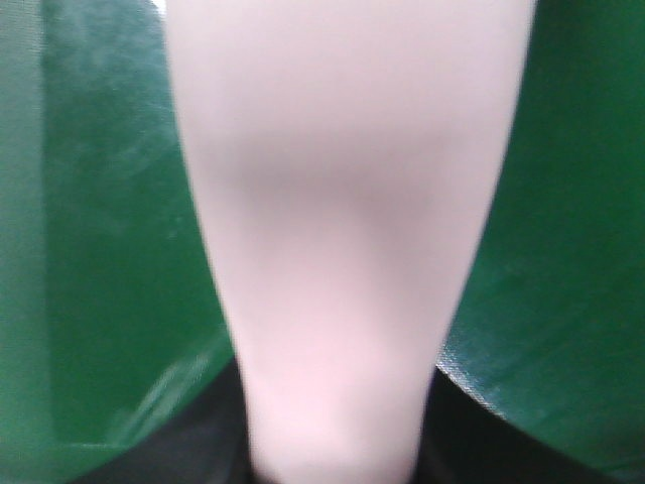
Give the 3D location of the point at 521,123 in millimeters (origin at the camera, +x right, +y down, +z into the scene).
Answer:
(70, -37, 178)

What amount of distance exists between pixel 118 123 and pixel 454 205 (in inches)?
6.28

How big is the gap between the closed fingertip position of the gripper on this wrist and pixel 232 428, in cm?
5.0

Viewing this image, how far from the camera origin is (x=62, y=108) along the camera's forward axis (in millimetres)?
195

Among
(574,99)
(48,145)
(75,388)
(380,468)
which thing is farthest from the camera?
(75,388)

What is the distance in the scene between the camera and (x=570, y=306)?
196 millimetres

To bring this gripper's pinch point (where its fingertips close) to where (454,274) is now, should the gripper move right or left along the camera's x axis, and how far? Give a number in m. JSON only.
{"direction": "right", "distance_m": 0.021}

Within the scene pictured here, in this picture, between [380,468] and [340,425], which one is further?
[340,425]

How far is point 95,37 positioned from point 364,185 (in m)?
0.164

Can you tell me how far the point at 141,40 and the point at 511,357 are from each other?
0.620 feet

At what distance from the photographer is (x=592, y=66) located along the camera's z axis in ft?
0.569

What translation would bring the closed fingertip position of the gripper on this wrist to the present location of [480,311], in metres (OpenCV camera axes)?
(0.062, 0.004, 0.079)

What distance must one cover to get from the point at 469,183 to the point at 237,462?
2.14 inches

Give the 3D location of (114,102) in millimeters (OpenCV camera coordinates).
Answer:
(-80, -48, 192)

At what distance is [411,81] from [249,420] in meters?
0.054

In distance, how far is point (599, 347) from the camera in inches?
7.86

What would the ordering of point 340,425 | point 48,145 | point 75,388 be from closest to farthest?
point 340,425 < point 48,145 < point 75,388

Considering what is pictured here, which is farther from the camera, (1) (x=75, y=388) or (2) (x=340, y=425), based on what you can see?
(1) (x=75, y=388)

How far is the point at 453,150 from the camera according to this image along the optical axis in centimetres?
7.0

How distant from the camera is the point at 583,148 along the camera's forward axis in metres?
0.180

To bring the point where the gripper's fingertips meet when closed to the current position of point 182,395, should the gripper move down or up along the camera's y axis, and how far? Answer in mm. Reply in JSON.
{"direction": "down", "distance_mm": 45}

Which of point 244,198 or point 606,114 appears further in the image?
point 606,114

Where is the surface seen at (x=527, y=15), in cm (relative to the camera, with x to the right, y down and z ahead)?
(6.4, -6.7, 16.0)

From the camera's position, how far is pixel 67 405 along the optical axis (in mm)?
232

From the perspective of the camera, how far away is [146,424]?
231 millimetres

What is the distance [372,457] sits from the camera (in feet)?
0.208

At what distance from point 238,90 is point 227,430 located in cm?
4.7
